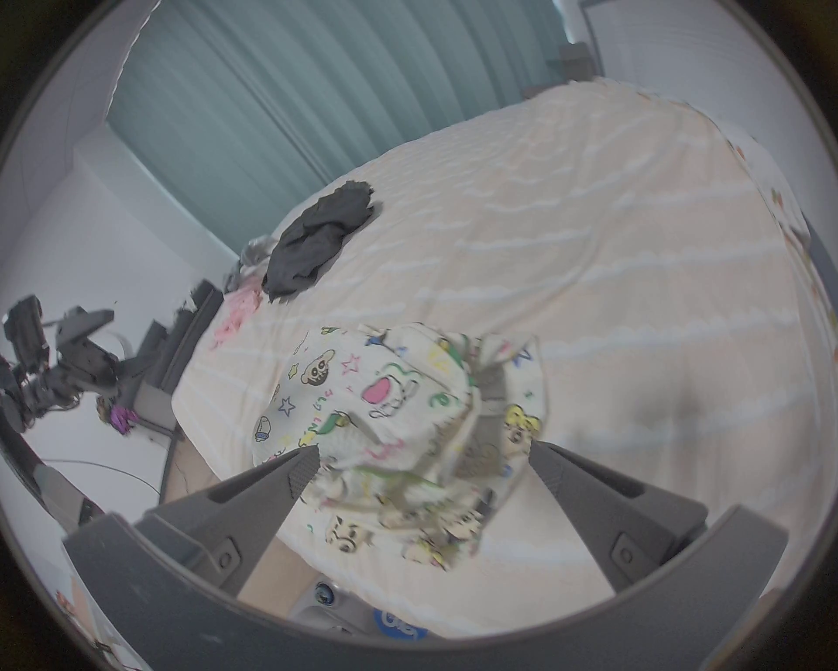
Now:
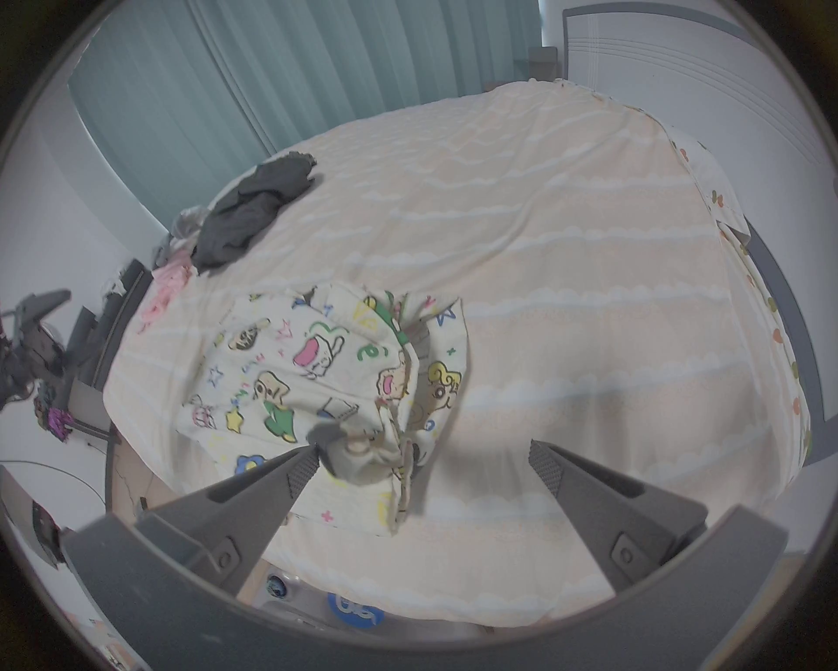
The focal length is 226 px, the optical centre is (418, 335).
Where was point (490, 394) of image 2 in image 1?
[567, 440]
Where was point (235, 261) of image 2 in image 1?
[305, 289]
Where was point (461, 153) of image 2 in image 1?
[519, 172]
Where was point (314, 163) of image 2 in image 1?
[372, 190]
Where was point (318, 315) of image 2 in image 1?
[392, 355]
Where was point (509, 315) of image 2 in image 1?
[586, 354]
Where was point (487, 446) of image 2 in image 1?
hidden
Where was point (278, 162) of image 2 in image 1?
[338, 193]
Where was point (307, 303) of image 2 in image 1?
[380, 342]
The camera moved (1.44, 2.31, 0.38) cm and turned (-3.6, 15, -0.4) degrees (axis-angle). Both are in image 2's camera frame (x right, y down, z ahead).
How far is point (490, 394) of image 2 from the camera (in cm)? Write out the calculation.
In image 1: (567, 440)
Lens distortion: too large to triangulate
Depth ≈ 15.8 cm
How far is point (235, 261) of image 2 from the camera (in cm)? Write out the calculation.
In image 1: (305, 289)
Lens distortion: too large to triangulate
Depth ≈ 36.9 cm
